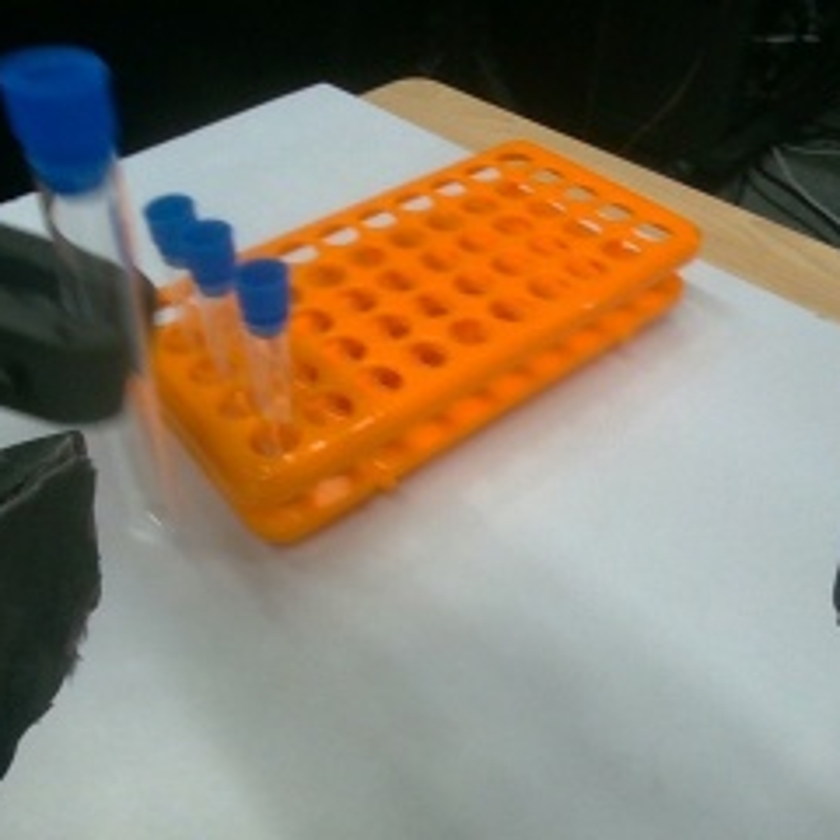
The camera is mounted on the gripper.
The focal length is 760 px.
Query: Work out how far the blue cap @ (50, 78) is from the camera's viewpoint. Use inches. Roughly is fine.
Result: Approx. 5 inches
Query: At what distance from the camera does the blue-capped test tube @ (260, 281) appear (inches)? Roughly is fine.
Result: Approx. 8 inches
